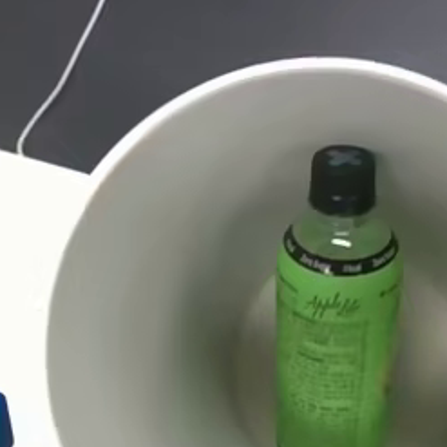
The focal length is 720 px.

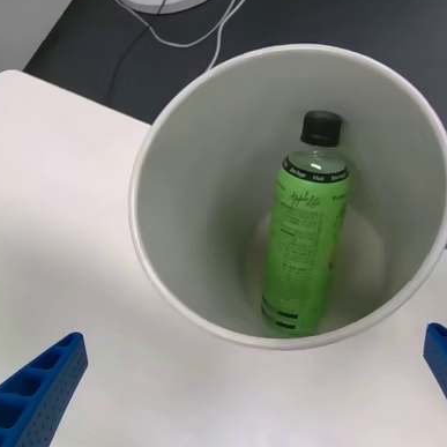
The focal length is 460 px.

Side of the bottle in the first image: right.
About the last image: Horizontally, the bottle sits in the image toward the right.
